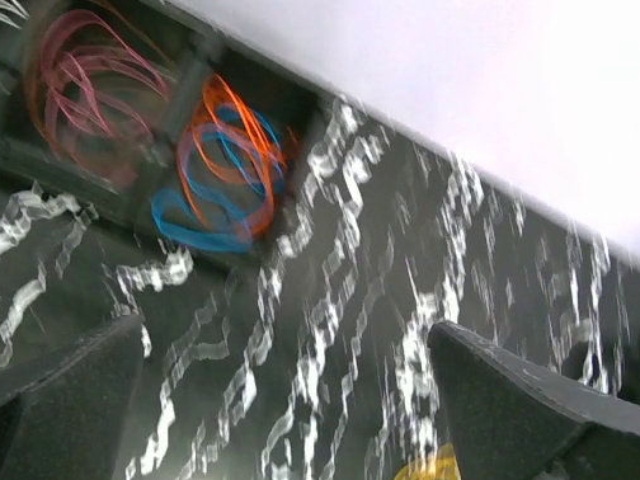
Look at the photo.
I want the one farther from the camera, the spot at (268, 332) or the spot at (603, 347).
The spot at (603, 347).

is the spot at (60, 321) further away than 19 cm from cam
Yes.

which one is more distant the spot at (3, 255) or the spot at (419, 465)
The spot at (419, 465).

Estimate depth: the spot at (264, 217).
47.0 cm.

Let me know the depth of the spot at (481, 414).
10.5 cm.

